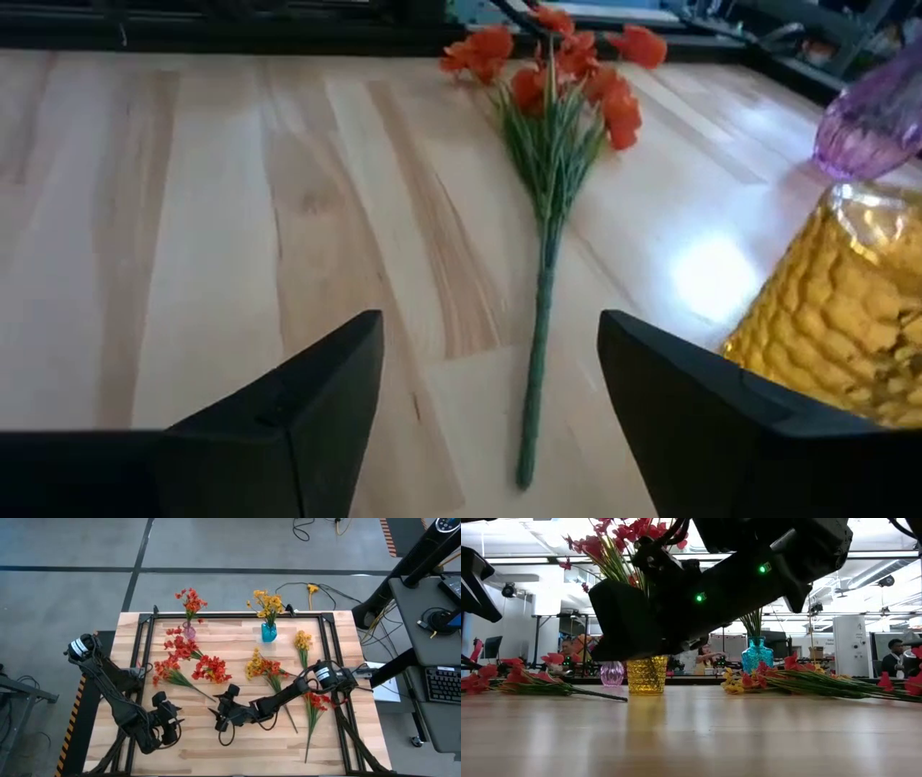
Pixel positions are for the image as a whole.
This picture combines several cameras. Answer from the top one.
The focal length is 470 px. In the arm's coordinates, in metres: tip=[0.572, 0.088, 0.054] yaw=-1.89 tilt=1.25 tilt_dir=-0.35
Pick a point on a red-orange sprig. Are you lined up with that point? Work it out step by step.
Red-orange sprig: at (555, 117)
Spot straight below the gripper: (472, 451)
Gap right in the picture ≈ 0.050 m
Gap up in the picture ≈ 0.198 m
Picture right, in the arm's axes = (cos(yaw), sin(yaw)) = (cos(-1.89), sin(-1.89)) = (-0.314, -0.949)
Picture up, in the arm's axes = (-sin(yaw), cos(yaw)) = (0.949, -0.314)
Move = gap right · picture right + gap up · picture up = 0.050 · (-0.314, -0.949) + 0.198 · (0.949, -0.314) = (0.172, -0.110) m
Goal = tip + move = (0.572, 0.088) + (0.172, -0.110) = (0.744, -0.022) m
Distance to move = √(0.172² + (-0.110)²) = 0.204 m
Lined up (within 0.02 m)? 0.204 ≥ 0.02, so no
